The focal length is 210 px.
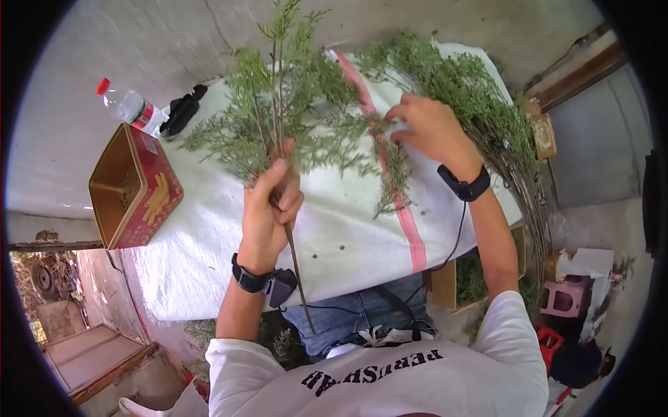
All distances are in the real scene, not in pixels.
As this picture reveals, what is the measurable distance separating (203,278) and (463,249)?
523 mm

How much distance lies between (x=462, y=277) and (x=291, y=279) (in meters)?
0.83

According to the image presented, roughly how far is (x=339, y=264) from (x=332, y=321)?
266 mm

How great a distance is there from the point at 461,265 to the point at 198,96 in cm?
108.6

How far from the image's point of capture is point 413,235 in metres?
0.36

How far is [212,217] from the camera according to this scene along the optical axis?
35.3cm

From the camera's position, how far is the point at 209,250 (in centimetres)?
34.7

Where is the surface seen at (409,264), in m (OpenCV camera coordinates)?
(0.139, 0.111, 0.363)

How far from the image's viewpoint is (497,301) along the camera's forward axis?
0.754 ft

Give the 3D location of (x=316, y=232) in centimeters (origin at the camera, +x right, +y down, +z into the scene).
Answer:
(-2.7, 4.7, 35.4)

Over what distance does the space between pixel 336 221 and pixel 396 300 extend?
0.33 metres

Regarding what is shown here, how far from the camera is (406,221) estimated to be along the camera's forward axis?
365 millimetres

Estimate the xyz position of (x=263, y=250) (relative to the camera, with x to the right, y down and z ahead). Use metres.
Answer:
(-0.090, 0.060, 0.262)

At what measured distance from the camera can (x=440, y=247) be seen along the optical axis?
0.36 meters

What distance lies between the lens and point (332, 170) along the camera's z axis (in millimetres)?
367

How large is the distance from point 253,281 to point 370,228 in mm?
198

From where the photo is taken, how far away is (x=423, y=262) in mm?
364

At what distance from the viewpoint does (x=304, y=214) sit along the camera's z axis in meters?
0.35
